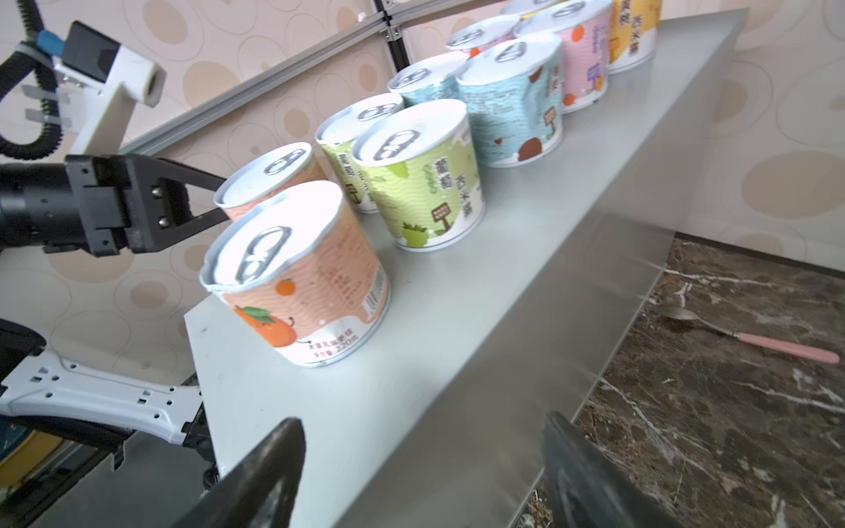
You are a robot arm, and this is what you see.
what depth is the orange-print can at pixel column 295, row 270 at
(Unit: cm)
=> 12.3
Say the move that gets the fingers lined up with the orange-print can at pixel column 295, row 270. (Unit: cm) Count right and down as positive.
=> -5.1, -2.9
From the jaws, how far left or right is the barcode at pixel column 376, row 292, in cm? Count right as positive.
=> -2.3
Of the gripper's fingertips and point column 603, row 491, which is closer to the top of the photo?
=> the gripper's fingertips
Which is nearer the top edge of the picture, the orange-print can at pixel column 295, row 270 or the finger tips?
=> the orange-print can at pixel column 295, row 270
